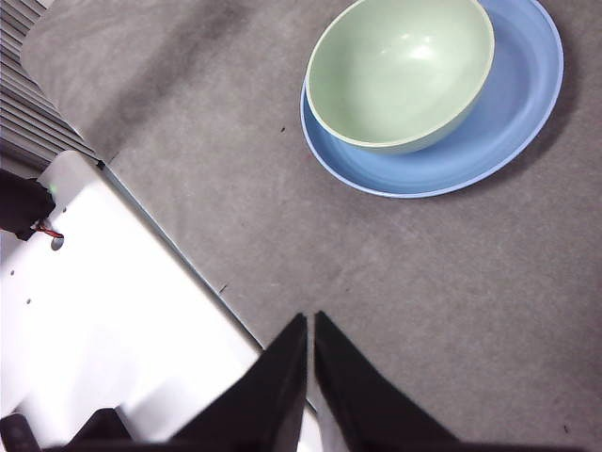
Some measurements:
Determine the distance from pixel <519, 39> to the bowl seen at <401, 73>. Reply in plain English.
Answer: I get 94 mm.
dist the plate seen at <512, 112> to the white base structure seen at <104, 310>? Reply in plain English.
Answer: About 401 mm, straight-line.
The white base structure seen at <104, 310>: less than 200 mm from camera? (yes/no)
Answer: No
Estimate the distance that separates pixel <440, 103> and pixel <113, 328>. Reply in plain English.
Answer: The distance is about 360 mm.
